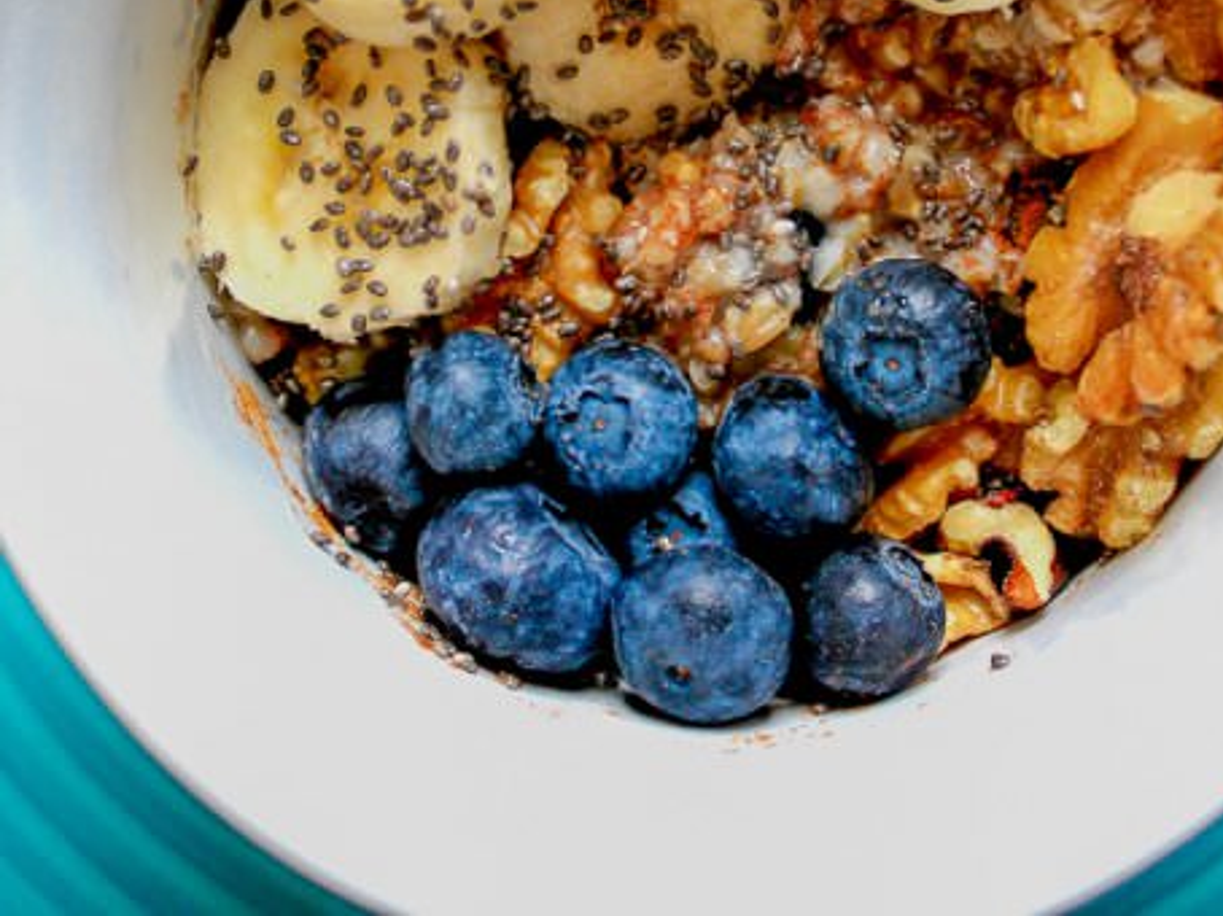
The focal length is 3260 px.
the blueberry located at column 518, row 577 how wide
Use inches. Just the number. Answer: 0.7
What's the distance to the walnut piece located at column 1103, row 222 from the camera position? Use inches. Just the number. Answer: 10.9
